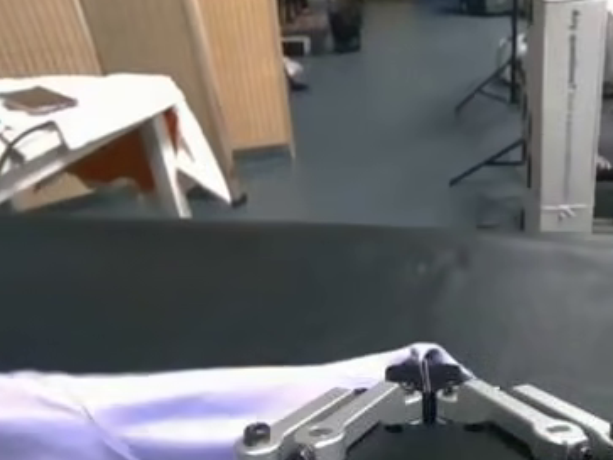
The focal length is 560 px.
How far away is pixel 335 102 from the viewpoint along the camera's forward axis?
358.3 centimetres

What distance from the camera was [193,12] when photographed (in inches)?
80.88

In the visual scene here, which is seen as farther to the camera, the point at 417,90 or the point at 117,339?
the point at 417,90

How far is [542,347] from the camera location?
0.340 metres

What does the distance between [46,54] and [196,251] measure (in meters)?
2.106

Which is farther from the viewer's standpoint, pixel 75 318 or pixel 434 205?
pixel 434 205

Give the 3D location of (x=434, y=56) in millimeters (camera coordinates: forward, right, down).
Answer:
(4281, 1014, -1361)

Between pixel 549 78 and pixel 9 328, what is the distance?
0.965 m

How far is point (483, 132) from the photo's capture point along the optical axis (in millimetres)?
2797

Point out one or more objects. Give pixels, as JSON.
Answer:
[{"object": "shirt", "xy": [71, 445]}]

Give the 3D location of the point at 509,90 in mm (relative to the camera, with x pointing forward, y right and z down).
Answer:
(3303, 1256, -866)

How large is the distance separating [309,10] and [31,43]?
3.653 m

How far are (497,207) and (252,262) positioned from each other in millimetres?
1801

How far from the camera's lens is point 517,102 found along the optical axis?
3.084m

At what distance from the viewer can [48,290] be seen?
51.0 cm

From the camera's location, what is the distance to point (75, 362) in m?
0.418

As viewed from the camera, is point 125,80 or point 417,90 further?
point 417,90

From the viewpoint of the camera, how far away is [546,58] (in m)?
1.009
